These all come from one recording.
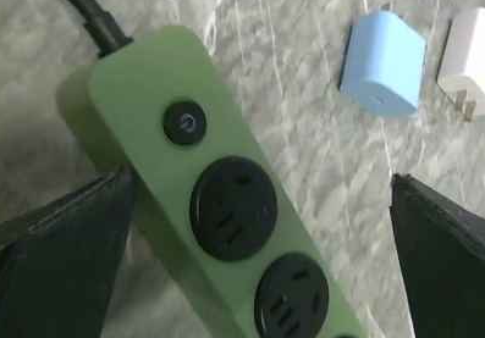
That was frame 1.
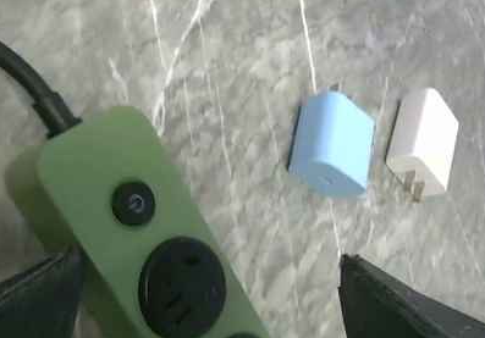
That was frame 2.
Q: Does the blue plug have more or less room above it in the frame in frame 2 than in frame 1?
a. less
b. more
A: b
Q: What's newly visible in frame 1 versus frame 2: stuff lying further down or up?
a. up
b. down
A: b
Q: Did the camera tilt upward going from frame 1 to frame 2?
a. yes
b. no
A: a
